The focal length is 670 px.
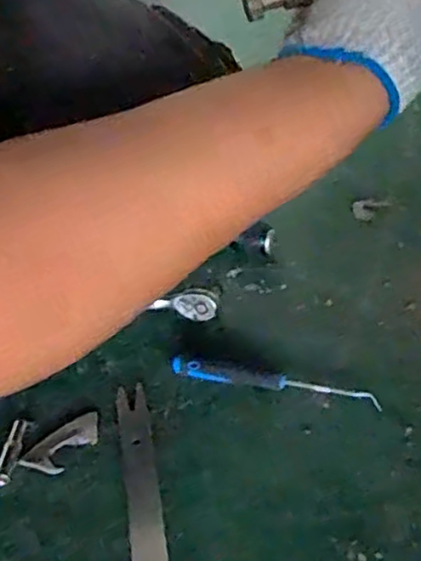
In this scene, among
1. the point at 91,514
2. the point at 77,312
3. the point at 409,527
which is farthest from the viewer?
the point at 91,514

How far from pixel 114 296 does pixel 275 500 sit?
224 mm

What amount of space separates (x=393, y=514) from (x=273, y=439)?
9.9cm

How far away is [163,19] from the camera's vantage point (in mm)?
489

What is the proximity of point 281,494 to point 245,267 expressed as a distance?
235mm

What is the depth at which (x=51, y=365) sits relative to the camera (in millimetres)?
269

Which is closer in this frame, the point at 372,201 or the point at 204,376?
the point at 204,376

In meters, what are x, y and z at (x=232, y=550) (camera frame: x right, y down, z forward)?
(0.014, 0.168, 0.410)

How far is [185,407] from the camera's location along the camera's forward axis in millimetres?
501

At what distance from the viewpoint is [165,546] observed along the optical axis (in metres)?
0.417

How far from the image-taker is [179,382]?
520 millimetres

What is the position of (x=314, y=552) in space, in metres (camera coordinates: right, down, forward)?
(0.063, 0.166, 0.400)

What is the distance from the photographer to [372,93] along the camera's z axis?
30.3cm

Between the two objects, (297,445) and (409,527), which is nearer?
(409,527)

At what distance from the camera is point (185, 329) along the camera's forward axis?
1.878ft

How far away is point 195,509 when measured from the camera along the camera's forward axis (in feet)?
1.430

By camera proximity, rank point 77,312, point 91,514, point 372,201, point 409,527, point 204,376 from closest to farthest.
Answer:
point 77,312, point 409,527, point 91,514, point 204,376, point 372,201

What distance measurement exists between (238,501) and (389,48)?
11.50 inches

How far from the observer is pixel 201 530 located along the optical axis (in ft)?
1.387

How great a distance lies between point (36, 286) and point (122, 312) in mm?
35

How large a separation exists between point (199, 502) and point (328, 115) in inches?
10.55

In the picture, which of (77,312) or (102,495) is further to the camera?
(102,495)

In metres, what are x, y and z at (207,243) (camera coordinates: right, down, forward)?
(-0.001, -0.015, 0.283)
